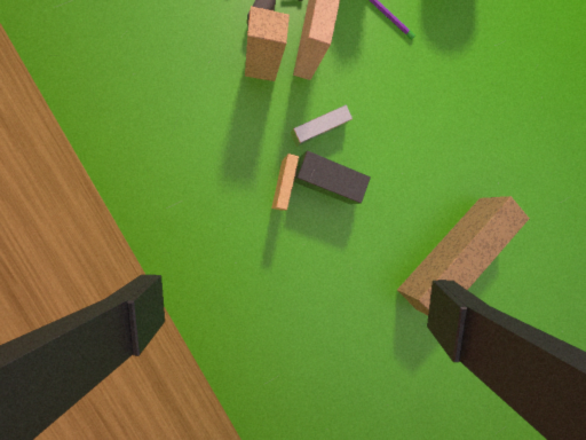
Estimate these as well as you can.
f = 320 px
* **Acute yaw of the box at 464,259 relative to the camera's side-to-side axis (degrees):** 45°
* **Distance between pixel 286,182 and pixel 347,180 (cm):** 8 cm
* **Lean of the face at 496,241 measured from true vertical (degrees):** 90°
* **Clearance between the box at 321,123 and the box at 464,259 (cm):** 22 cm
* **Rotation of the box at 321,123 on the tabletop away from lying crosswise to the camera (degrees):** 26°
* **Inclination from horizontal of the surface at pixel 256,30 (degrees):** 1°
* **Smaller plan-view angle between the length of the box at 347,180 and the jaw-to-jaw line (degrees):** 19°
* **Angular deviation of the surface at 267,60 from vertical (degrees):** 0°
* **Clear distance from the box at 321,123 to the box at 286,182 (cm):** 2 cm
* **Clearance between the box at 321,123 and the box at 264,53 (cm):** 7 cm
